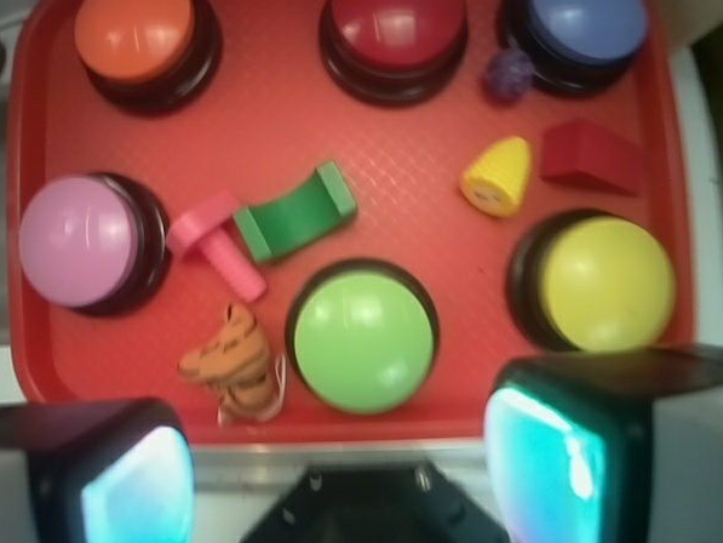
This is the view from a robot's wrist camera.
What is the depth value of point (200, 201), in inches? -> 9
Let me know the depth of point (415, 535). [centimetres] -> 20
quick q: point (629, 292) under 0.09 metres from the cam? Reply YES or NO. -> NO
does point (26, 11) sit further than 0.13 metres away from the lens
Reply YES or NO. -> YES
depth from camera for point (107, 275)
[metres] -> 0.20
